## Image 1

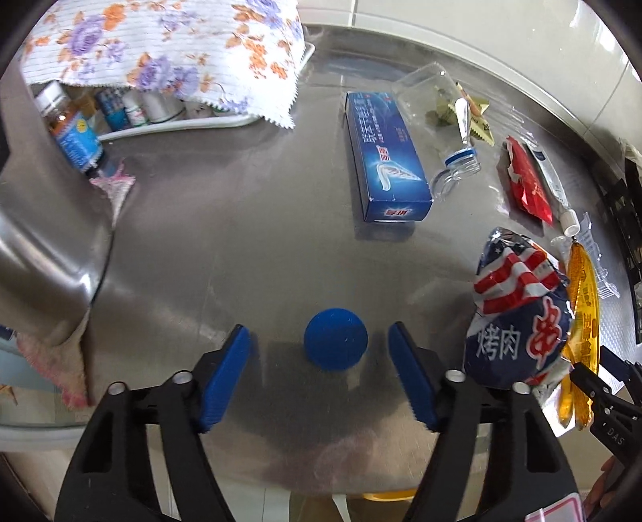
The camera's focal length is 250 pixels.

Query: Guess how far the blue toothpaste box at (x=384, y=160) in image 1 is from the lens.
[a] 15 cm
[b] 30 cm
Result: a
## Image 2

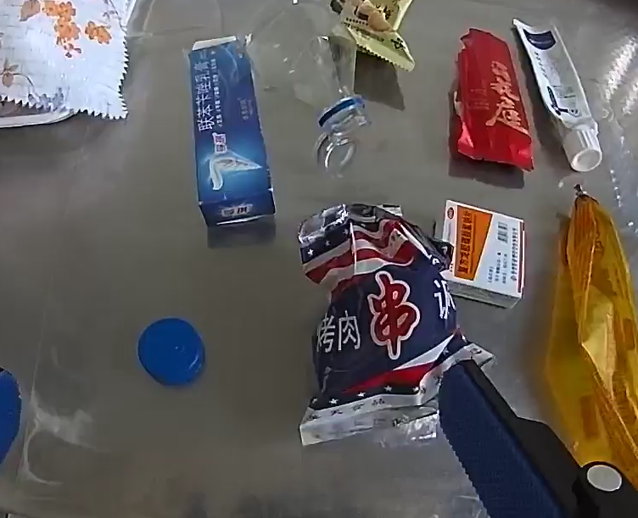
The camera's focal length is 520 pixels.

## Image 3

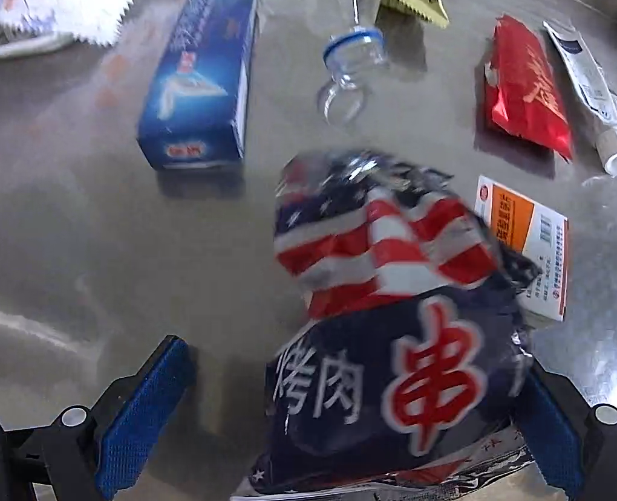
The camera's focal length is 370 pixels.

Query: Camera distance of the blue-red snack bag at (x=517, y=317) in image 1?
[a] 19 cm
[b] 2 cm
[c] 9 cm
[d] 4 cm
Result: c
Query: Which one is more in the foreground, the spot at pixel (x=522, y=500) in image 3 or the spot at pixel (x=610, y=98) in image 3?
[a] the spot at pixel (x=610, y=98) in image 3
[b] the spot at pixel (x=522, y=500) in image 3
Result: b
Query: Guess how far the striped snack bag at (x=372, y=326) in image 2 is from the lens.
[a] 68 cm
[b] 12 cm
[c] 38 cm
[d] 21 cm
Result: d
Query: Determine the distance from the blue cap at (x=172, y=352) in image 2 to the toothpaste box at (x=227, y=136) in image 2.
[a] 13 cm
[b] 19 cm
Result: a
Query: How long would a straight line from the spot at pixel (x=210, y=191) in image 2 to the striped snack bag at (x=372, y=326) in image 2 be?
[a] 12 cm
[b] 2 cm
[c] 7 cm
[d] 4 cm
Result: a
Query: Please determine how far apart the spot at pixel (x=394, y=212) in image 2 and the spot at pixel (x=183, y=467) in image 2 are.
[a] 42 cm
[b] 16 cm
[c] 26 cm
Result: b
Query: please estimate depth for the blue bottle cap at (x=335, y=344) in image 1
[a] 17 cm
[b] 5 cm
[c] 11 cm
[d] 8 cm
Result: c
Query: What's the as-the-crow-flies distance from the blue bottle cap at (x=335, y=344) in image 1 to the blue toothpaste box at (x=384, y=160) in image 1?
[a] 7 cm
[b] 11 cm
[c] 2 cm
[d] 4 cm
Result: b
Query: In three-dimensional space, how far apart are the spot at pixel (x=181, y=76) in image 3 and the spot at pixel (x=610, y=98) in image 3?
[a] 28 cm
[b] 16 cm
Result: a
